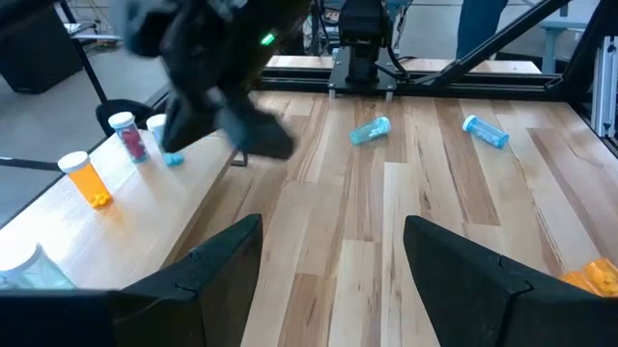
Q: To make the blue bottle at (484, 130)'s bounding box enclose the white cap at (73, 162) as well, do you extend it on the left or right side?
A. left
B. right
A: A.
Q: Quick one, camera's view: which side of the blue bottle at (484, 130) is closer to the gripper, right or left?
A. right
B. left
A: B.
